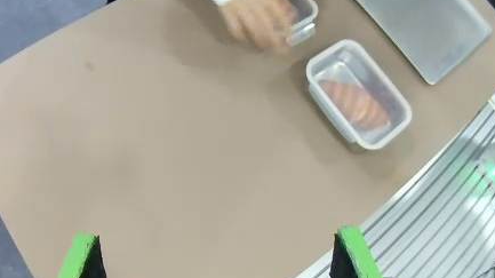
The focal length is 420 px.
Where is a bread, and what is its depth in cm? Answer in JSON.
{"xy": [353, 102], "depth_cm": 71.1}
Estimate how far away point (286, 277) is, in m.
0.621
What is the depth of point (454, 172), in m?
0.871
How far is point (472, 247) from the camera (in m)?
0.812
